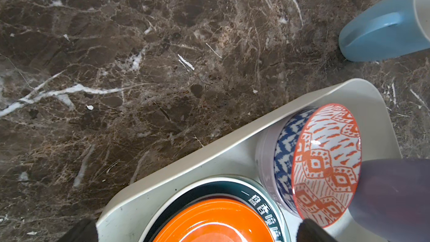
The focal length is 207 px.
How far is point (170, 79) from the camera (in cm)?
24.9
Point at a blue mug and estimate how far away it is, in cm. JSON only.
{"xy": [389, 24], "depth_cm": 25.3}
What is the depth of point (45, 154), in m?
0.202
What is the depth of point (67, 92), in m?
0.212
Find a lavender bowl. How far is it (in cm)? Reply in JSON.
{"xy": [263, 153], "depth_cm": 22.0}
